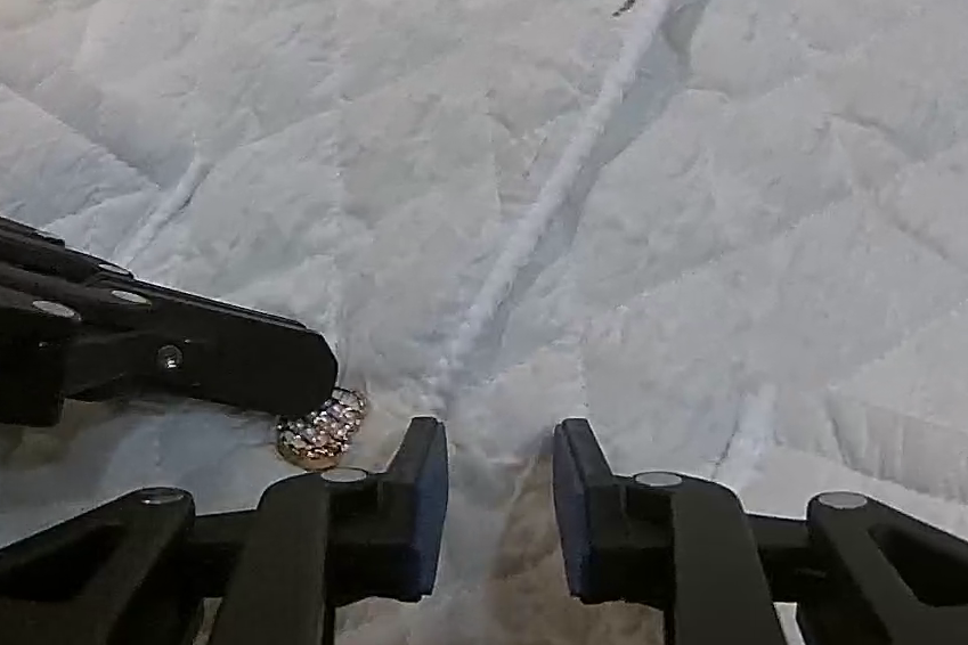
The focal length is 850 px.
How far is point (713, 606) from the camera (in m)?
0.069
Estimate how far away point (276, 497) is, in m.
0.092
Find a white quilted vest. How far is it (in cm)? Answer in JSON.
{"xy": [635, 64], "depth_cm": 22.0}
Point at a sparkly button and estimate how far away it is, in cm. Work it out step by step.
Pixel: (323, 427)
Edge pixels: (283, 459), (369, 409)
Size in the image = sqrt((369 - 283)^2 + (459 - 409)^2) = 99 px
True size ≈ 2.1 cm
Distance from the camera = focal length * true size / size in the image = 850 * 2.1 / 99 = 18.0 cm
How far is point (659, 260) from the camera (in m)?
0.196
